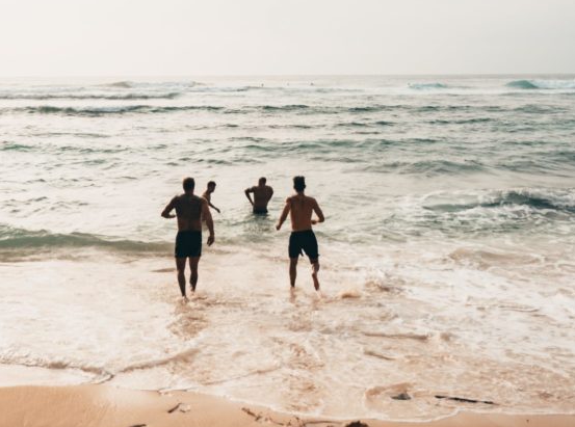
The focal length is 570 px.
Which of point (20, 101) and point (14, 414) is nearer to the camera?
point (14, 414)

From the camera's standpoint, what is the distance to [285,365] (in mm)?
5541

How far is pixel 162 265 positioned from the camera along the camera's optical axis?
9.37 metres

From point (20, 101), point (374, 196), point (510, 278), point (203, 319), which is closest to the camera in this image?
point (203, 319)

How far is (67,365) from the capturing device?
5.37m

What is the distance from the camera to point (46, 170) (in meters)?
17.3

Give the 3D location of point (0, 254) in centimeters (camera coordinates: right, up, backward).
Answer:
(-506, -72, -965)

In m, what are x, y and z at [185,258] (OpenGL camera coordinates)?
(-1.45, -0.63, -7.93)

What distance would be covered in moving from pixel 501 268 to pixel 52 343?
6.87 m

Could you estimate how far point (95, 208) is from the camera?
12984 millimetres

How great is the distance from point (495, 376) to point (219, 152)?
57.2ft

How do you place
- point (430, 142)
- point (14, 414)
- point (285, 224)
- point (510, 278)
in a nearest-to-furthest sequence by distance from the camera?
point (14, 414) → point (510, 278) → point (285, 224) → point (430, 142)

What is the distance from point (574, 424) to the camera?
15.2ft

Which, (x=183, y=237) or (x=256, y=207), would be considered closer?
(x=183, y=237)

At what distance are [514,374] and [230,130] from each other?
24228mm

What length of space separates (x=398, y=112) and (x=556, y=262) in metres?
30.0

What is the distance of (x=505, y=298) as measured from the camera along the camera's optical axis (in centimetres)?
784

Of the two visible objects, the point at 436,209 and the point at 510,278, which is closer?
the point at 510,278

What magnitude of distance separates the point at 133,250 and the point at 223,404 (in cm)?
597

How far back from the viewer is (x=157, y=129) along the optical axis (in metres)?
28.4

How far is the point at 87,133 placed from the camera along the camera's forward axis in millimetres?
26105

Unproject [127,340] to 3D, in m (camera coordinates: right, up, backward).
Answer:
(-1.75, -1.38, -6.05)

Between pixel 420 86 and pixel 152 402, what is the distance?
241 ft
